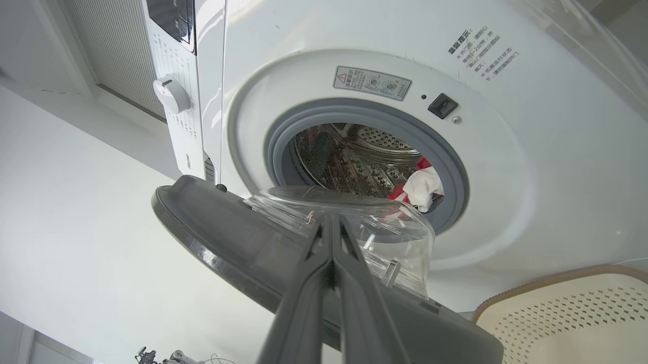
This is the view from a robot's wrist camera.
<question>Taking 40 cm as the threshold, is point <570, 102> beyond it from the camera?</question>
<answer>No.</answer>
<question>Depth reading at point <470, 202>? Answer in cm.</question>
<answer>32.6 cm.</answer>
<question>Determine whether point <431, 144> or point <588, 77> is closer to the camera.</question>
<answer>Point <588, 77>.</answer>
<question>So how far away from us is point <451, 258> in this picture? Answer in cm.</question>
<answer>43.5 cm.</answer>
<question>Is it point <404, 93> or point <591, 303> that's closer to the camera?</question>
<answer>Point <404, 93>.</answer>
